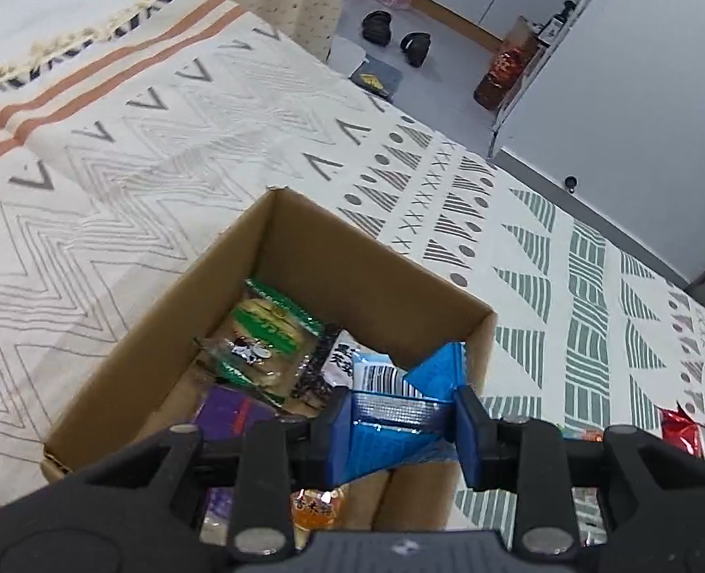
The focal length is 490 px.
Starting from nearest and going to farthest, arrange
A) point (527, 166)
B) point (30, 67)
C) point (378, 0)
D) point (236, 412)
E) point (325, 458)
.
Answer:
point (325, 458) → point (236, 412) → point (30, 67) → point (527, 166) → point (378, 0)

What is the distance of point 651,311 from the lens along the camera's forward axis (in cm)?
54.2

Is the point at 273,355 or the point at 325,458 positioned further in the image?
the point at 273,355

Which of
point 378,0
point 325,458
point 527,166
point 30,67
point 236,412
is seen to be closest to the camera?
point 325,458

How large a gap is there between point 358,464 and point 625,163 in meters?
1.616

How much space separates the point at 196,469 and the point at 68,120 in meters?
0.428

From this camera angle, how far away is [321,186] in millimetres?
465

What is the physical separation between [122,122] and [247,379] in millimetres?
299

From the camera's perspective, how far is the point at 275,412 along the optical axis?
26.8 centimetres

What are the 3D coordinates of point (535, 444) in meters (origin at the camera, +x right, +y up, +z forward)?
(0.035, -0.031, 0.087)

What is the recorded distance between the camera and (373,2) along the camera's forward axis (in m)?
2.108

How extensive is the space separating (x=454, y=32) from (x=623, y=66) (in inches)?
51.10

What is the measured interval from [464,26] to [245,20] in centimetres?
213.8

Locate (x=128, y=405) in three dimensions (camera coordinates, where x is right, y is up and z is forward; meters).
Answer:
(-0.108, -0.056, 0.213)

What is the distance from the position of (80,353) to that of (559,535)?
283 millimetres

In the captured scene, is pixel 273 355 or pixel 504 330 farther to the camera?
pixel 504 330

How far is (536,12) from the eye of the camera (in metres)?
2.121

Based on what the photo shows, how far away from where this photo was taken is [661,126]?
1268mm

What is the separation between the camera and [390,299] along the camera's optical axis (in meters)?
0.295

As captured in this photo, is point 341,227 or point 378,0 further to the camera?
point 378,0

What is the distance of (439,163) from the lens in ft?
1.841

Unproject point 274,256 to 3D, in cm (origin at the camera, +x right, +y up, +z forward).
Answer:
(-5.0, 1.9, 31.0)

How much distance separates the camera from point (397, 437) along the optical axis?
0.433 feet
